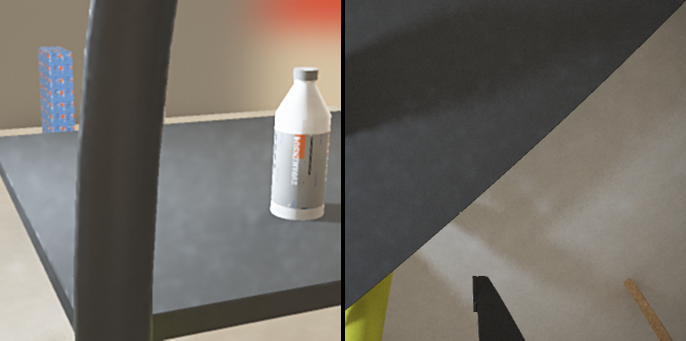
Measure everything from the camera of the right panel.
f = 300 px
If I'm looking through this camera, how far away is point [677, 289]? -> I'd estimate 199.6 cm.
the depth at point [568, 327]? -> Looks like 184.4 cm.
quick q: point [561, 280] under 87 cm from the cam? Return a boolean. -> False
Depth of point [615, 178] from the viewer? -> Roughly 143.2 cm from the viewpoint.
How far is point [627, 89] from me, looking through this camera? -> Roughly 126.7 cm.
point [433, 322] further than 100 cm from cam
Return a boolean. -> True
